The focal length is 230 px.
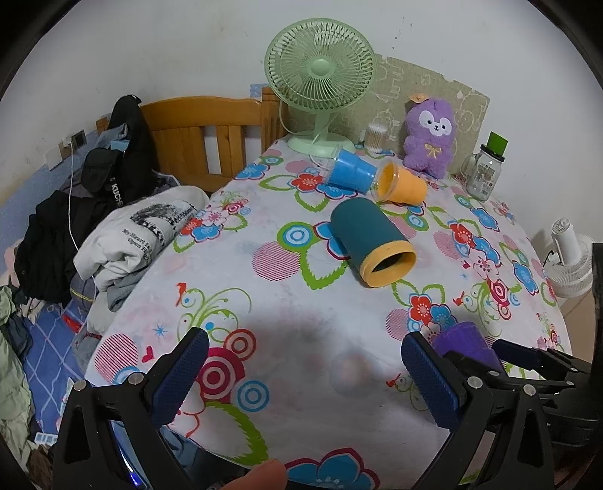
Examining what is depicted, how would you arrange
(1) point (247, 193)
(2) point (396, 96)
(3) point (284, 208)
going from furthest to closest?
(2) point (396, 96), (1) point (247, 193), (3) point (284, 208)

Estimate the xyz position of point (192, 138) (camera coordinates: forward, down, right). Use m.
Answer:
(0.655, -0.433, -0.388)

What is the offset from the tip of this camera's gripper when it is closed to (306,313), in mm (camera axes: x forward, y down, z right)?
(94, 14, 3)

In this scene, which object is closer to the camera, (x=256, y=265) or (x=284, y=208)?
(x=256, y=265)

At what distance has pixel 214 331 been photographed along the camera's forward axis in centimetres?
20.1

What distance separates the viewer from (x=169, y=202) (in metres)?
0.504

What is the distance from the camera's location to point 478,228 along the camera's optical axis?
14.41 inches

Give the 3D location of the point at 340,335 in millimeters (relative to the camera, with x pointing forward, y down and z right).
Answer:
(211, 68, 35)

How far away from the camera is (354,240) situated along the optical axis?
24.6 cm

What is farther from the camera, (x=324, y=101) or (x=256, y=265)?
(x=324, y=101)

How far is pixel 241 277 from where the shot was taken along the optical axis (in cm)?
24.7

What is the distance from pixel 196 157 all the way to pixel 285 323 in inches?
29.91

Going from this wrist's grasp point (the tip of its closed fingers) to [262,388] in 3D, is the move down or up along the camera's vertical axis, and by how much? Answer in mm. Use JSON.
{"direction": "down", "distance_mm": 69}

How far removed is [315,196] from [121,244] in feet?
1.235

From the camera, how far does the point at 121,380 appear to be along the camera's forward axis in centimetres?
14.9

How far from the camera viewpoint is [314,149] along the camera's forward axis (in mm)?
490

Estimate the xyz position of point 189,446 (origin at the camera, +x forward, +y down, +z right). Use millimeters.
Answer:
(126, 148, -92)

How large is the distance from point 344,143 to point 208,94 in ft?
1.554

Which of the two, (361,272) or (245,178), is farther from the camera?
(245,178)

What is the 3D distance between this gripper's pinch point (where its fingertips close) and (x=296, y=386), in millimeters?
82

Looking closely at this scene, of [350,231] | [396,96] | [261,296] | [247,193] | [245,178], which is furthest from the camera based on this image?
[396,96]

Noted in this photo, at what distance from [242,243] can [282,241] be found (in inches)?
1.99

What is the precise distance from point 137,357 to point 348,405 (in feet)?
0.658

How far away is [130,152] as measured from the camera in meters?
0.548

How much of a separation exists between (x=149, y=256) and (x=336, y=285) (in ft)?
1.183

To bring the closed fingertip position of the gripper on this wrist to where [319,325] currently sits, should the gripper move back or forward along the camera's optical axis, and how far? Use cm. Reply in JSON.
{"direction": "forward", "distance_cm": 8.6}

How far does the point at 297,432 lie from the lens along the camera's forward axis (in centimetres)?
14.7
